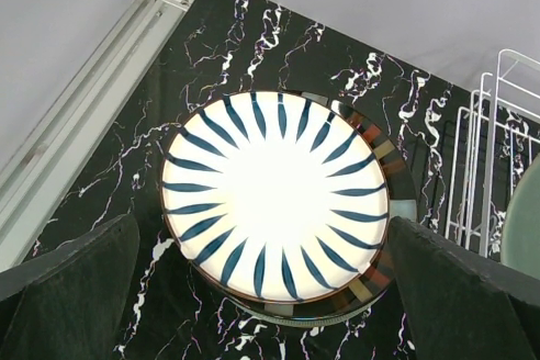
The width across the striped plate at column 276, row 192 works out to 198 mm.
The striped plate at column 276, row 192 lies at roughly 381 mm from the camera.
